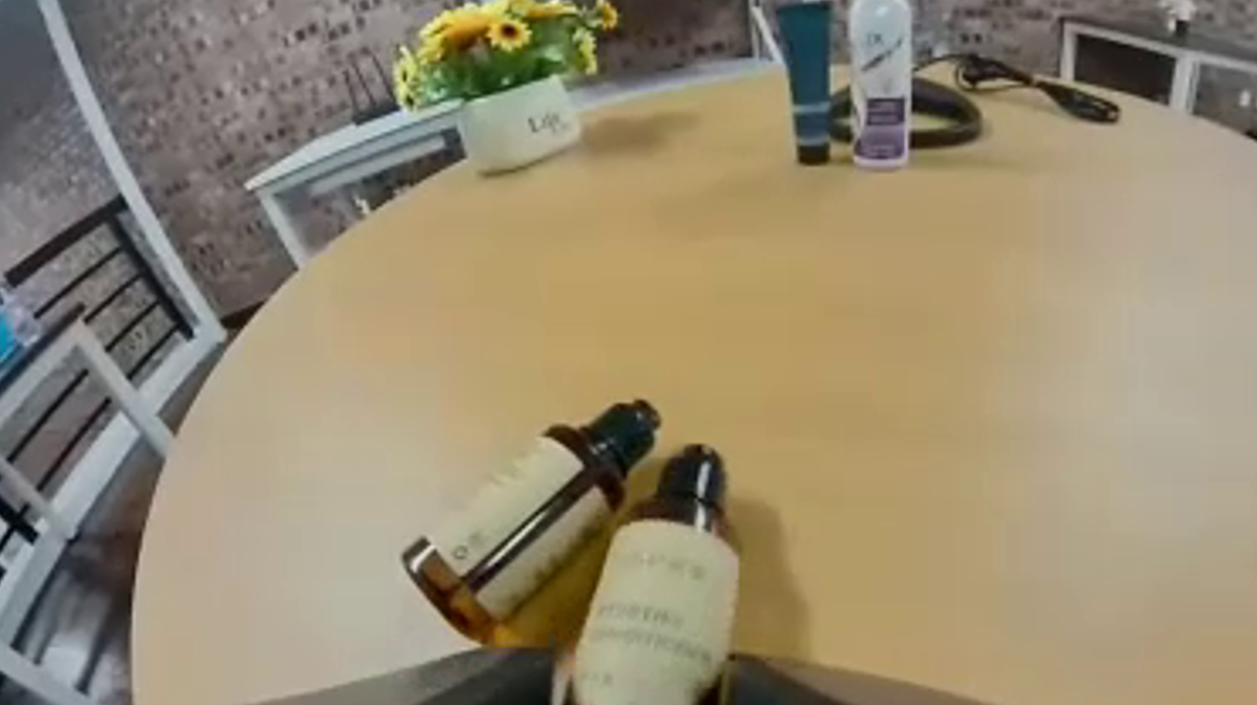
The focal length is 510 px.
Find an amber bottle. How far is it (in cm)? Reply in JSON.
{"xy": [652, 628], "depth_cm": 10.0}
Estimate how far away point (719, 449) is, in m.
0.166
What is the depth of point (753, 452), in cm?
16.2
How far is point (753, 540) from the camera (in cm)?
13.9
